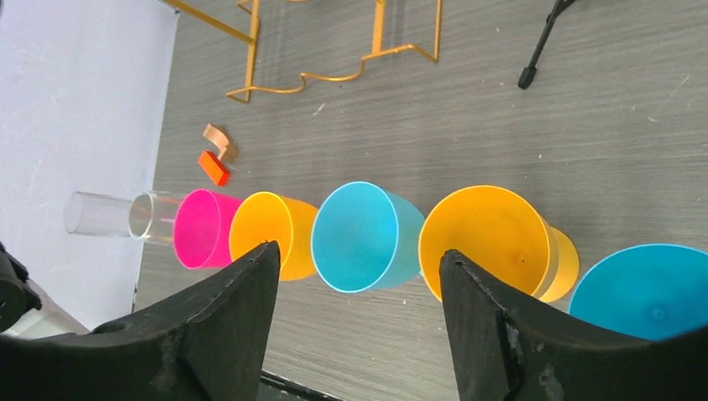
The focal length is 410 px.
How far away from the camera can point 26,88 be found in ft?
2.39

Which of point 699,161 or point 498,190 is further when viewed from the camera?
point 699,161

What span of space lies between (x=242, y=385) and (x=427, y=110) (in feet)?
1.39

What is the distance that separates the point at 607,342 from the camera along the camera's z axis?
2.43 inches

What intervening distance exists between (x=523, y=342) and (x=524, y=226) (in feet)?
0.70

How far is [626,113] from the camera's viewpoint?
360 millimetres

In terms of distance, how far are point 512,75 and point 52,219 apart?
812 millimetres

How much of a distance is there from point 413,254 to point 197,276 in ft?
1.65

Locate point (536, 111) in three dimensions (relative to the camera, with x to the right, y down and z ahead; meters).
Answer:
(0.184, -0.090, 0.407)

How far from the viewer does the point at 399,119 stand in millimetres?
502

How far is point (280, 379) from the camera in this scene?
55.3cm

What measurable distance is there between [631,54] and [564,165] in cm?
11.5

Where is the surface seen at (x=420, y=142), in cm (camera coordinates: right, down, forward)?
(7.9, -6.8, 48.0)

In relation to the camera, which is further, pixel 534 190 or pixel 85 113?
pixel 85 113

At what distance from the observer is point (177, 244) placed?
1.478 ft

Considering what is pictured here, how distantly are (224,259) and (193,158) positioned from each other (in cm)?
39.0

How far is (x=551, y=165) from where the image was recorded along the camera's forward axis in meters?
0.39

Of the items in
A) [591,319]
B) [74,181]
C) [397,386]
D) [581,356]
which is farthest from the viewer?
[74,181]

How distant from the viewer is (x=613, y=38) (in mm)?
375

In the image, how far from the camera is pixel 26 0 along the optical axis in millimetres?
729

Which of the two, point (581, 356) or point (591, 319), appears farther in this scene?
point (591, 319)

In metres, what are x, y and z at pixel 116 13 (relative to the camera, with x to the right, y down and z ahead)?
(-0.485, -0.383, 0.849)

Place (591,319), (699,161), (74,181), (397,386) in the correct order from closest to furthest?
(591,319), (699,161), (397,386), (74,181)
